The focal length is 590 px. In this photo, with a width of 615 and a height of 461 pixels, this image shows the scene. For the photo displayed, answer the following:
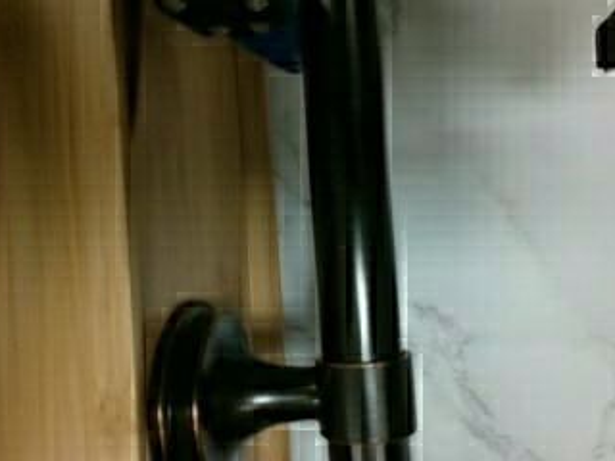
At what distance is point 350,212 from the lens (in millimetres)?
149

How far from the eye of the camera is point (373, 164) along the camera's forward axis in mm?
150

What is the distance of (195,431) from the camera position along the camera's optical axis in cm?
14.1

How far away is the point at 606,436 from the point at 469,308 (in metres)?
0.069

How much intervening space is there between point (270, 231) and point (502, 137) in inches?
3.88

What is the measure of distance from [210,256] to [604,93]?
160mm

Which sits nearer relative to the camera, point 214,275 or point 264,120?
point 214,275

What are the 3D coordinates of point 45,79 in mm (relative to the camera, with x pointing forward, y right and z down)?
(122, -53, -30)

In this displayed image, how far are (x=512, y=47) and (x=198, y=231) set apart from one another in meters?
0.144

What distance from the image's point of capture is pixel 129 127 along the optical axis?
4.99 inches

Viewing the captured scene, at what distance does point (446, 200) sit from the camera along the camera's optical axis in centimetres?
23.3

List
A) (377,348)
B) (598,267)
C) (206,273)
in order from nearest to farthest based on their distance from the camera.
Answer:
(377,348) < (206,273) < (598,267)

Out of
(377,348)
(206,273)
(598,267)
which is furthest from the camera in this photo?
(598,267)

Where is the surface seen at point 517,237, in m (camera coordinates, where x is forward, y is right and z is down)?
(0.228, 0.082, 0.003)

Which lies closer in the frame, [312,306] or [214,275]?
[214,275]

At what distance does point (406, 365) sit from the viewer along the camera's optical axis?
0.151 m

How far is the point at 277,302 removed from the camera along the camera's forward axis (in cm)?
23.6

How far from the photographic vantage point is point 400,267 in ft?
0.778

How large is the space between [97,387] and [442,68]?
177mm

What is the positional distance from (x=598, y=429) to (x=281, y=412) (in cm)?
13.8

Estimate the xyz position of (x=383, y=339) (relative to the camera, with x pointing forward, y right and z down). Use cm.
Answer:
(14.8, 1.9, 2.7)

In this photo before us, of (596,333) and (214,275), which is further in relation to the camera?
(596,333)

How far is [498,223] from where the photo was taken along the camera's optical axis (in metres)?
0.229
